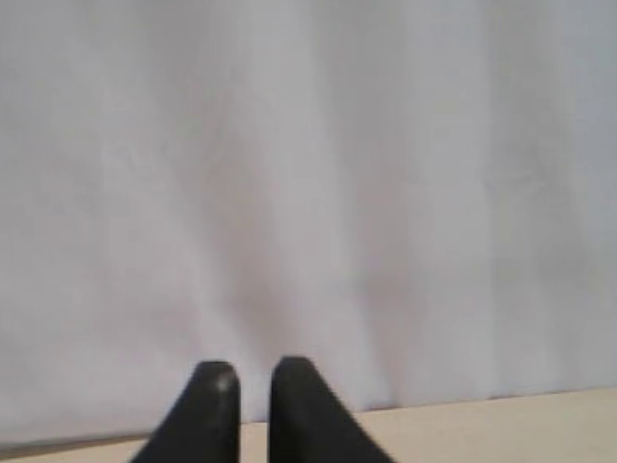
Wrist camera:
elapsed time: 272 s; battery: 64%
Operator: Where along the depth axis is the white curtain located at (196,124), counting from the camera? Report lengths in mm. Answer in JSON.
Robot: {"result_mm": 651}
Operator: How much distance separates the camera from the spot at pixel (553,245)? Report lengths in mm. Answer in JSON.
Robot: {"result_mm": 699}
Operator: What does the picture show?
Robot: It shows two dark gripper fingers in front of a beige surface and a pale hanging cloth.
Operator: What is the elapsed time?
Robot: The elapsed time is 272 s.
Operator: Depth of the spot at pixel (71,449) from the viewer? Report lengths in mm. Answer in JSON.
Robot: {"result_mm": 695}
Operator: Can you tell how far the spot at pixel (326,278) is from the camera? Report lengths in mm. Answer in JSON.
Robot: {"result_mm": 692}
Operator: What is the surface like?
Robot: It is a plain, light beige flat surface.
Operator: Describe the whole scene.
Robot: A pale, whitish cloth with soft vertical folds fills most of the view, like a curtain or backdrop. Below it is a strip of plain beige surface. Two dark gripper fingers reach up from the bottom edge, and nothing is visible between them.
